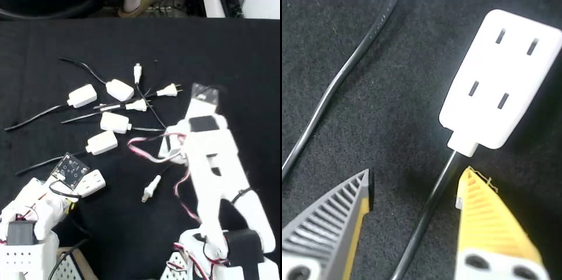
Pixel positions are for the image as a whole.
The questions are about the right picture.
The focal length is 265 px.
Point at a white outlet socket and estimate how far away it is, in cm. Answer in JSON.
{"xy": [502, 76], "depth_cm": 10.3}
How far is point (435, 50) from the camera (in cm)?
12.9
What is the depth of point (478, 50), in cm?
10.7
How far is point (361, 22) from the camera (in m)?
0.142
